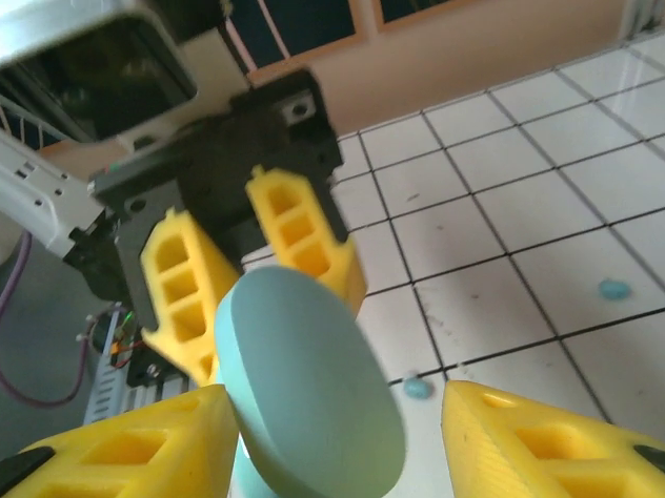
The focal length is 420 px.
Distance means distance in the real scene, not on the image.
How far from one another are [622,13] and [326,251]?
0.79 m

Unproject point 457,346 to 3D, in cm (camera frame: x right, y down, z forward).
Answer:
(11.1, 8.7, 37.0)

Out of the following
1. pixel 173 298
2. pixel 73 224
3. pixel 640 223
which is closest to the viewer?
pixel 173 298

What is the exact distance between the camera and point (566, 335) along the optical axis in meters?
0.35

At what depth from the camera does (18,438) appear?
1.456ft

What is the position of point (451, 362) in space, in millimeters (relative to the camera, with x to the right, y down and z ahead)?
(104, 100, 361)

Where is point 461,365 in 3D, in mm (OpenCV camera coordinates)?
(111, 100, 358)

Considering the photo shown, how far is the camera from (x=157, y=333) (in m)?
0.13

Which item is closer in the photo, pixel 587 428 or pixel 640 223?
pixel 587 428

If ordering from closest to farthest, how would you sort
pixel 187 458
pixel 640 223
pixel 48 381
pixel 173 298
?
pixel 187 458 → pixel 173 298 → pixel 640 223 → pixel 48 381

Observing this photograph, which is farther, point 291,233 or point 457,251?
point 457,251

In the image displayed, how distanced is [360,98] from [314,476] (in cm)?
67.0

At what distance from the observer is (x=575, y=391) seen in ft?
1.05

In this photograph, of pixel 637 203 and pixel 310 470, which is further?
pixel 637 203

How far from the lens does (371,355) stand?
0.346 ft

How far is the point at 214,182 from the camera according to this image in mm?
159

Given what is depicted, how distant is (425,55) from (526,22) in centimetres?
16.1

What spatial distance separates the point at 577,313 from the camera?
36.0 centimetres

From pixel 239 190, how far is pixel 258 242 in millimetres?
28

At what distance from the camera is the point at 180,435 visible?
0.220 ft

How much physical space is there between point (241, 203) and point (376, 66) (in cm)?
56.2

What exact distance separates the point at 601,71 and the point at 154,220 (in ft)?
2.16

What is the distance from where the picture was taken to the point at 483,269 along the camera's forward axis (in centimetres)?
41.6
